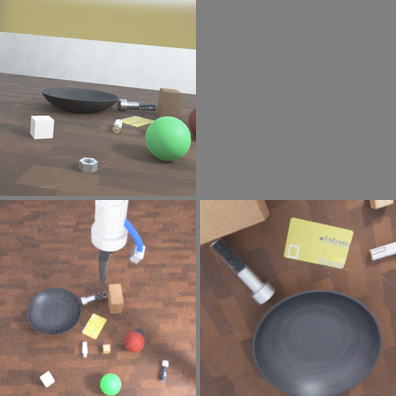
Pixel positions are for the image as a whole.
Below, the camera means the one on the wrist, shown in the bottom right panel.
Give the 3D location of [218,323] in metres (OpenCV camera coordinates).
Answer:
(-0.122, 0.038, 0.399)

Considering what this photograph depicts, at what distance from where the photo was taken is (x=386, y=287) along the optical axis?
1.248 ft

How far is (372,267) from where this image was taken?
0.367 meters

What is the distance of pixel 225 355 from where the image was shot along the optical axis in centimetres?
42.4

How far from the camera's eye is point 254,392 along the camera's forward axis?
0.458 m

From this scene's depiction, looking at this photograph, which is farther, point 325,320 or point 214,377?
point 214,377

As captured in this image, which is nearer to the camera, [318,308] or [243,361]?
[318,308]

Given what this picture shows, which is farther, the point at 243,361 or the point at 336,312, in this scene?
the point at 243,361

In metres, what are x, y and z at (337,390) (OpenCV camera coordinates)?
(0.064, 0.150, 0.413)

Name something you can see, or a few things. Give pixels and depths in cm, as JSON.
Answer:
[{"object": "battery", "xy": [389, 249], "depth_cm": 34.3}, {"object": "box", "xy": [219, 218], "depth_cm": 27.1}, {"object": "bowl", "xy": [317, 344], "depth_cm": 41.4}, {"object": "bolt", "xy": [245, 273], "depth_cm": 34.2}, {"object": "card", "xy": [317, 243], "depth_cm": 35.1}]

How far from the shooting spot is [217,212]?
10.60 inches

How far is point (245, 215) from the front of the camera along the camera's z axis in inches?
10.66

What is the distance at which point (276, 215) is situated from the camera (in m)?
0.336

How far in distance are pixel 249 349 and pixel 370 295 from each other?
0.211 m

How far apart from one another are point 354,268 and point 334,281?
3.5 cm

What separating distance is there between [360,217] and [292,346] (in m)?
0.220

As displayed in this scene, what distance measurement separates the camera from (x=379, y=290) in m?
0.382

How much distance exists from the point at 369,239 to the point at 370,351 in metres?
0.169
